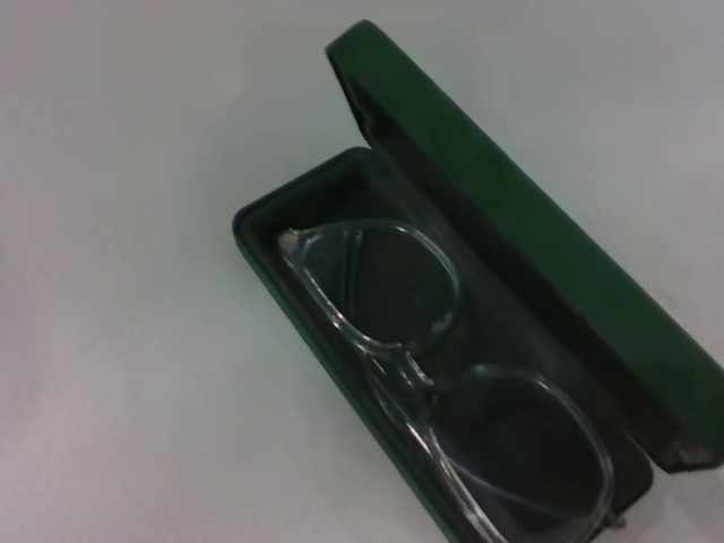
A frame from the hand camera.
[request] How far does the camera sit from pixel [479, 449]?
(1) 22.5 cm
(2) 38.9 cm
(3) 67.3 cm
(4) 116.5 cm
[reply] (1)
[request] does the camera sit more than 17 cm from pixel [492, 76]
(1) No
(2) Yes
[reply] (2)
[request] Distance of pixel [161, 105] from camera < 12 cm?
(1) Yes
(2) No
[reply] (2)
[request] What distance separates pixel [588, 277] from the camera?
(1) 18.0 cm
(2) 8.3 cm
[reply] (1)
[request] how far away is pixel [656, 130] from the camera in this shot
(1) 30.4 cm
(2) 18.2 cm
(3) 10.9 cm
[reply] (1)
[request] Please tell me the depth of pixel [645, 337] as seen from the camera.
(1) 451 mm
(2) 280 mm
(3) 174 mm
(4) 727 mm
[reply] (3)
